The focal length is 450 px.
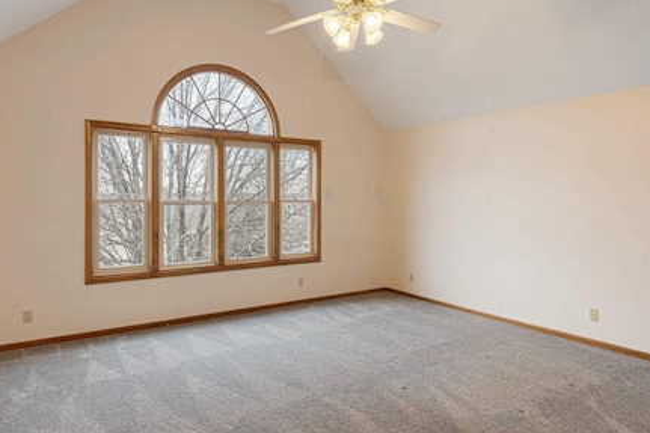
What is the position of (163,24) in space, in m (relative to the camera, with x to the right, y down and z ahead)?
(-1.75, -2.08, 4.76)

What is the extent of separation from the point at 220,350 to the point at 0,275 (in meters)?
2.07

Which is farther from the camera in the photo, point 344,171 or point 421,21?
point 344,171

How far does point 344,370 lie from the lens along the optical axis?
372 centimetres

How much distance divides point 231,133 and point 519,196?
332 cm

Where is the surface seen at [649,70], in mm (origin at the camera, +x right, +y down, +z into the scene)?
(2701, -1224, 3684)

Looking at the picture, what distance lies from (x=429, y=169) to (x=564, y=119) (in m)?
1.85

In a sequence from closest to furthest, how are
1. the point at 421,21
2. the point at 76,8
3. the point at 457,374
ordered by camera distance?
the point at 421,21 < the point at 457,374 < the point at 76,8

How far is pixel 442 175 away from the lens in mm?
5797

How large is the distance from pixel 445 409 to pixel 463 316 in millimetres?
2462

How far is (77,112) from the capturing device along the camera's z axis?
436cm

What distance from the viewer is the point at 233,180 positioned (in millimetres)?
5456

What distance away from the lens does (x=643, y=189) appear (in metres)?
3.93

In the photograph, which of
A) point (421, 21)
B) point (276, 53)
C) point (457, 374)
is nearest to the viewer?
point (421, 21)

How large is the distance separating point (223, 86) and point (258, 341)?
2.89 meters

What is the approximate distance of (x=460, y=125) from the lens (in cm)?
552

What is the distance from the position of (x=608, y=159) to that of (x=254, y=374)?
12.0 feet

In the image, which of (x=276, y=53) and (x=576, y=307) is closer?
(x=576, y=307)

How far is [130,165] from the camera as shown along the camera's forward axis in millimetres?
4802

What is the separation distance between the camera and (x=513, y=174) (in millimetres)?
4989

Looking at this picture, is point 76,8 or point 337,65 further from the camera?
point 337,65

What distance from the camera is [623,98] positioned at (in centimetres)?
399

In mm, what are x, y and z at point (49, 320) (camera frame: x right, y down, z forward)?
(-2583, 958, 4361)
